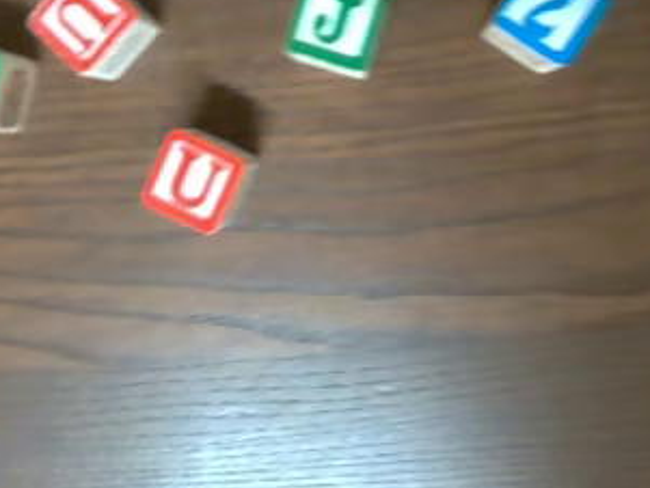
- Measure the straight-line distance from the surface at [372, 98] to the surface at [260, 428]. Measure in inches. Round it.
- ~6 in.
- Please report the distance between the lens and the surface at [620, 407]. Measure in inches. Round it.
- ~11 in.
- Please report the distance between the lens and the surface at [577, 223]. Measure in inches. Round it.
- ~11 in.
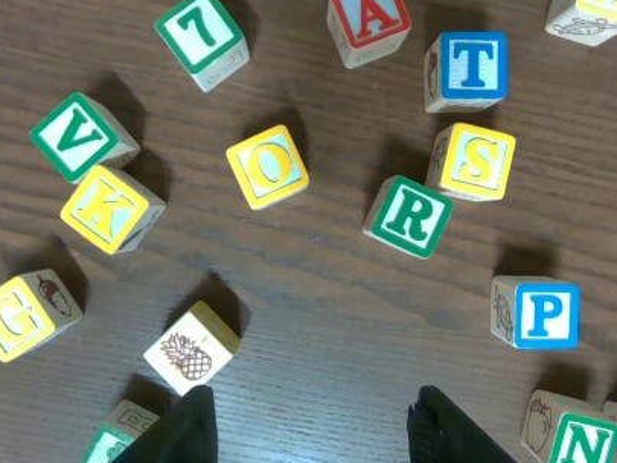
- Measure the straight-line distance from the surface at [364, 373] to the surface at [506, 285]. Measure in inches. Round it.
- ~3 in.
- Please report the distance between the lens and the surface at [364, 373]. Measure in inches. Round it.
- ~10 in.
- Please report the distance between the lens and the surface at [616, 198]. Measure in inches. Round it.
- ~10 in.
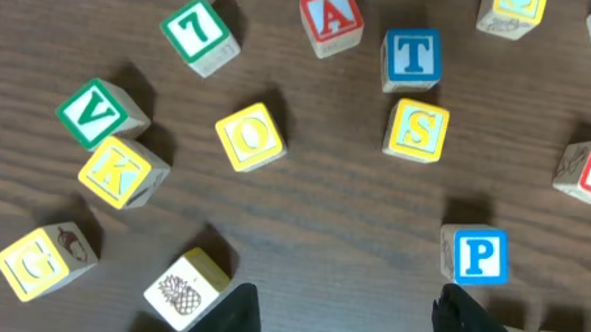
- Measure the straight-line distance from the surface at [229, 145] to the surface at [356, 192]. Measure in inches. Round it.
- ~3 in.
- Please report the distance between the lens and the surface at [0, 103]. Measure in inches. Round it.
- ~11 in.
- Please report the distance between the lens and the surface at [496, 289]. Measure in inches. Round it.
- ~10 in.
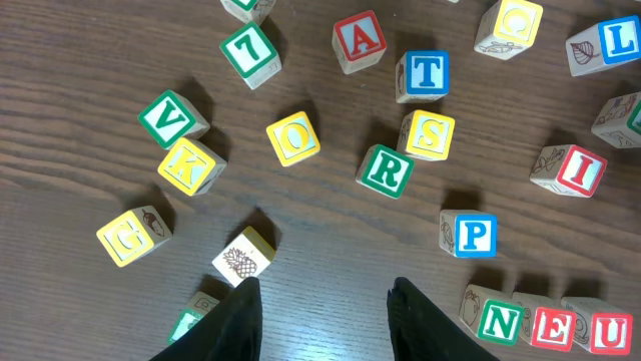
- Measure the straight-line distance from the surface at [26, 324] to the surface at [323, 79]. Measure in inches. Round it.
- ~12 in.
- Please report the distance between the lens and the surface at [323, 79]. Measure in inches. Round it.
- ~10 in.
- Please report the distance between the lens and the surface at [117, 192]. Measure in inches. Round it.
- ~10 in.
